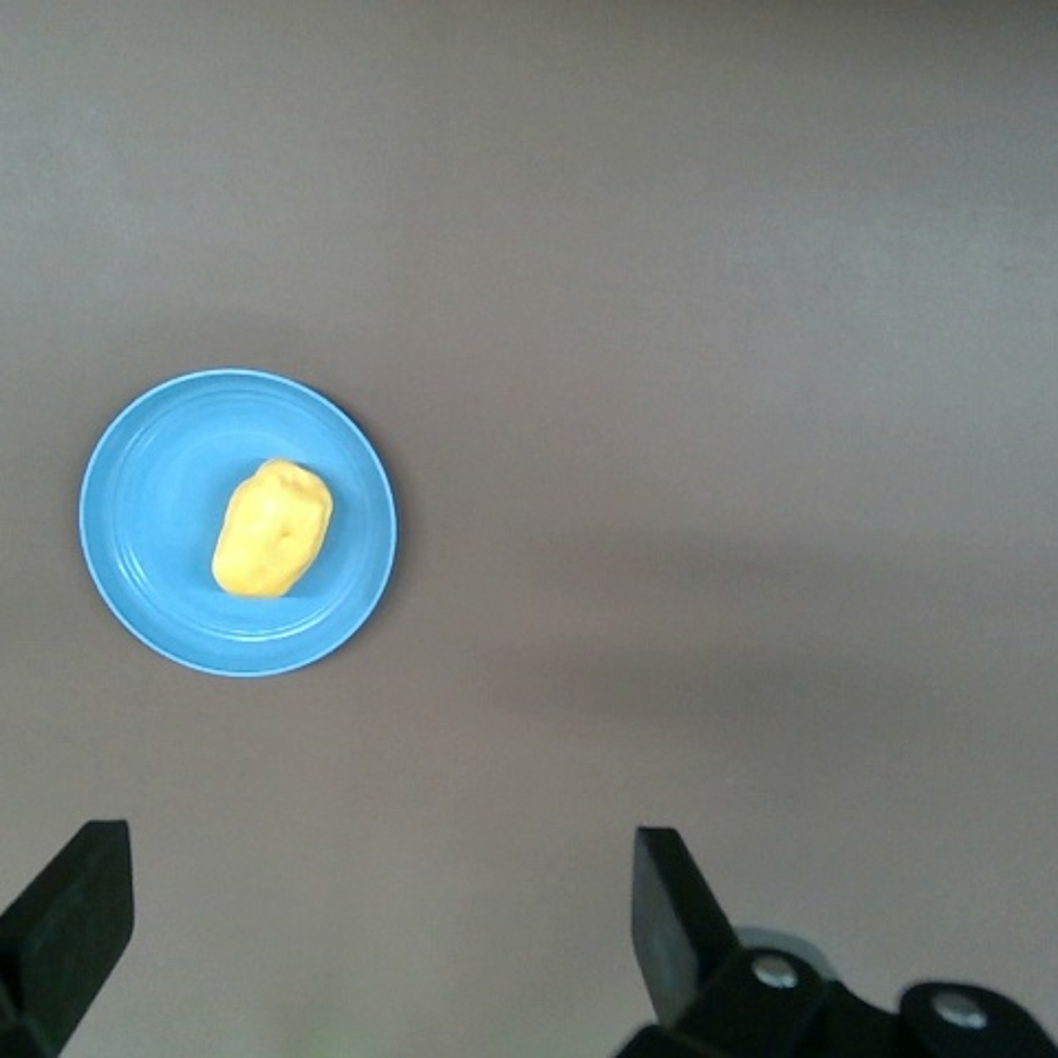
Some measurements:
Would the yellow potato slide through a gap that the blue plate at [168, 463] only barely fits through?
Yes.
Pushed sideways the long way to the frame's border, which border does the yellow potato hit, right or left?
Right.
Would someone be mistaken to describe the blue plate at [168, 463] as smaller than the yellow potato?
Yes.
